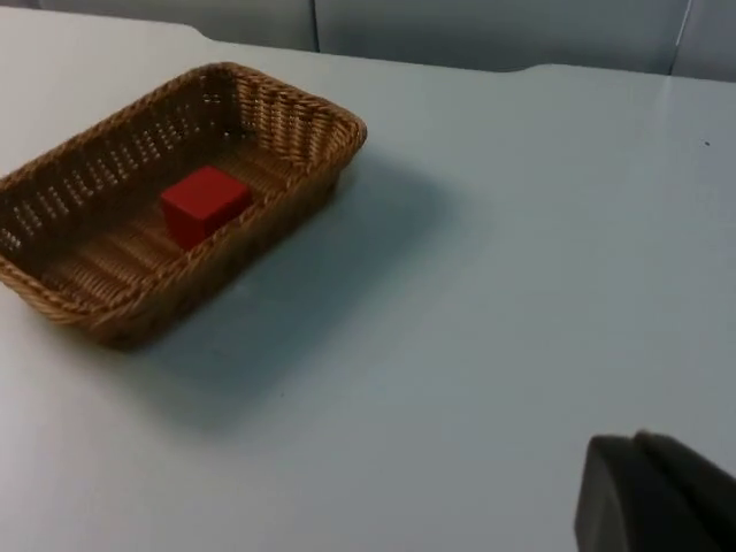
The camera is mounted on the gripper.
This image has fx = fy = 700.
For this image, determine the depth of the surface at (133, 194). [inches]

approx. 24.3 in

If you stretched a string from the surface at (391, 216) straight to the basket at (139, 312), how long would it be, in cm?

approx. 22.9 cm

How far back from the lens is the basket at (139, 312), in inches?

approx. 18.5 in

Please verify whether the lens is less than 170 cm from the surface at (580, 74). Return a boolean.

true

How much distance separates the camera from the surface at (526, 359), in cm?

approx. 49.3 cm

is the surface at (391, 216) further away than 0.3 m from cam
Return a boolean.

true

